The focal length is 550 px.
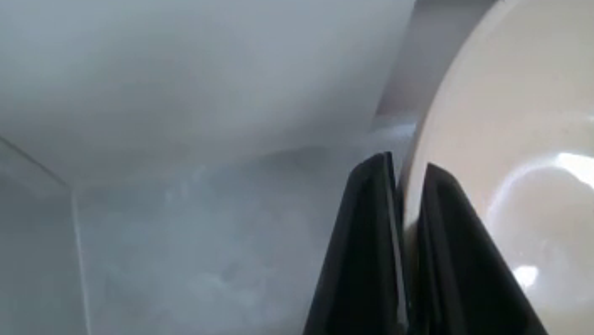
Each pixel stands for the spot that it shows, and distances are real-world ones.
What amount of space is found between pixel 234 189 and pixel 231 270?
119mm

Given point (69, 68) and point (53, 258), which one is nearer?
point (69, 68)

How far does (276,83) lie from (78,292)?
420mm

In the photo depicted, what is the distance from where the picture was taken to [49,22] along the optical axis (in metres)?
0.388

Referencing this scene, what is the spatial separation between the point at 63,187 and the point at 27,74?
30.0 centimetres

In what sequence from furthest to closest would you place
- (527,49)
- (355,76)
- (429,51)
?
(429,51) → (355,76) → (527,49)

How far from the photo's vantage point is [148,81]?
1.636 feet

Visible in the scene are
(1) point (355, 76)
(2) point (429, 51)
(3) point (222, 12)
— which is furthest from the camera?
(2) point (429, 51)

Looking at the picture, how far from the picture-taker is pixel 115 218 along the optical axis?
0.802 m

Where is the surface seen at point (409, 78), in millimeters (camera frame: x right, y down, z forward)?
(158, -124, 763)

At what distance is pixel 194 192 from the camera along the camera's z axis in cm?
82.2

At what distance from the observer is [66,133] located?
0.568 m

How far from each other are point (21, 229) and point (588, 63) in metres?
0.649

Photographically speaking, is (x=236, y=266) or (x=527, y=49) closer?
(x=527, y=49)

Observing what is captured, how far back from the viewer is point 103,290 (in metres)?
0.775

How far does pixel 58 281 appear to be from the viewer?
2.330ft

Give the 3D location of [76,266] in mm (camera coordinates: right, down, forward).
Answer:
(-298, 137, 775)

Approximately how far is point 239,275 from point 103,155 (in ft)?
0.852

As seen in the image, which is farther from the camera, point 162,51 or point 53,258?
point 53,258

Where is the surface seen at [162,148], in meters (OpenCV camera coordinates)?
(-0.155, -0.020, 0.662)

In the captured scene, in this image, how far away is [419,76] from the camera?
76.5cm

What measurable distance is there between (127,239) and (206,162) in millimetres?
172

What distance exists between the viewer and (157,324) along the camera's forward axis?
768 mm
